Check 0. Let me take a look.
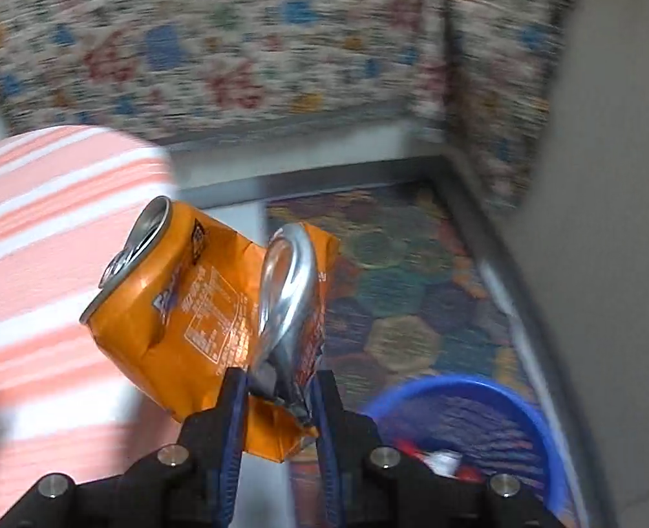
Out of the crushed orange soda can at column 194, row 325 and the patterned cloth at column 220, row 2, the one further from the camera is the patterned cloth.
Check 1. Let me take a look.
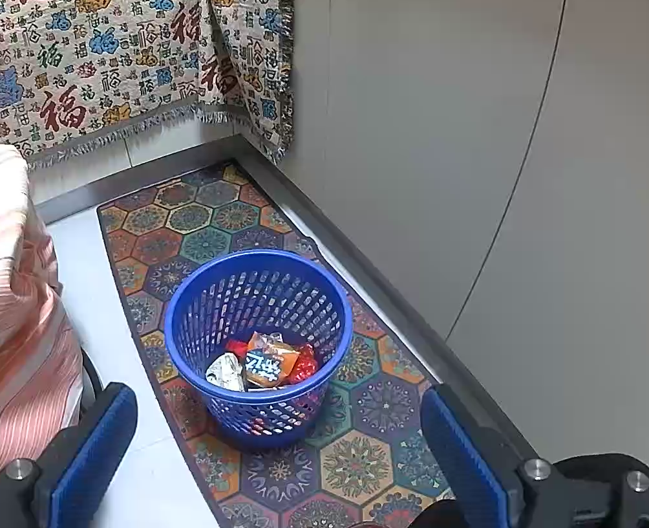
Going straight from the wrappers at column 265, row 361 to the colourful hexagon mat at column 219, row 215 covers fifty-one centimetres.
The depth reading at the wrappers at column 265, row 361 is sixty-five centimetres.
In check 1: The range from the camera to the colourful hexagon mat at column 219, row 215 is one hundred three centimetres.
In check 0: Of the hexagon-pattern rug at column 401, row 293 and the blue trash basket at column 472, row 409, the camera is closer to the blue trash basket.
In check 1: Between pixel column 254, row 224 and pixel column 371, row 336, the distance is forty-two centimetres.
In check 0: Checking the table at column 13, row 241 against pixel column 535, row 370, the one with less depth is the table at column 13, row 241.
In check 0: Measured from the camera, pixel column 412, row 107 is eighty centimetres away.
